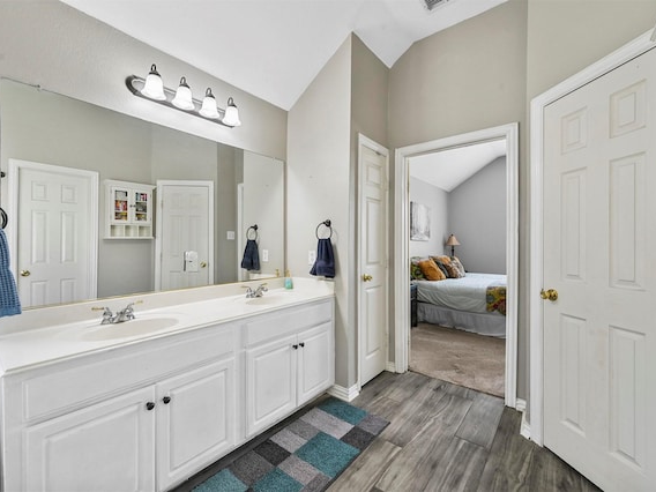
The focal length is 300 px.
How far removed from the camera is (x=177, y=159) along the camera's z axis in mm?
1990

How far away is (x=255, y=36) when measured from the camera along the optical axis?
2096mm

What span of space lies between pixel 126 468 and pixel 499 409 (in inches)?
93.8

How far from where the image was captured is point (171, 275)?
1936 mm

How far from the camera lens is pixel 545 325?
1.85 m

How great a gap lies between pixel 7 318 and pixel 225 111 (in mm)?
1716

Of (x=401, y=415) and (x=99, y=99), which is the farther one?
(x=401, y=415)

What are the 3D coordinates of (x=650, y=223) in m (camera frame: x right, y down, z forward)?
(1.42, -0.10, 1.40)

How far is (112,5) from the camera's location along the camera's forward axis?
1598 millimetres

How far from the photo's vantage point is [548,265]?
6.01 feet

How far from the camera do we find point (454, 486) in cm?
158

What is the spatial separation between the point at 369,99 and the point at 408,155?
0.60m

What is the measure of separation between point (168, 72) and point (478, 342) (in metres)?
4.09

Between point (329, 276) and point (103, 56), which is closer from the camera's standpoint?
point (103, 56)

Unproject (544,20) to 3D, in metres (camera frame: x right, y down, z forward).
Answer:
(1.28, -1.34, 1.85)

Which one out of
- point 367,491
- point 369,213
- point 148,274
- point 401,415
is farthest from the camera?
point 369,213

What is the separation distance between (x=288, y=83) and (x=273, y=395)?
235cm

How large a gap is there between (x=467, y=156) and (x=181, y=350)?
5912 mm

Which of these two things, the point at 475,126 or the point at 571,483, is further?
the point at 475,126

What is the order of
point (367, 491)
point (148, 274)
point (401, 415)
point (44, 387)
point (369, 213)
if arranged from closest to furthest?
point (44, 387)
point (367, 491)
point (148, 274)
point (401, 415)
point (369, 213)

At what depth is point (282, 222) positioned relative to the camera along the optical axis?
2692 mm

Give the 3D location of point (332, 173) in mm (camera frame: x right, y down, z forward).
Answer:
(27, -575, 2426)

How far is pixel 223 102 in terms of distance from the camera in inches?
88.0
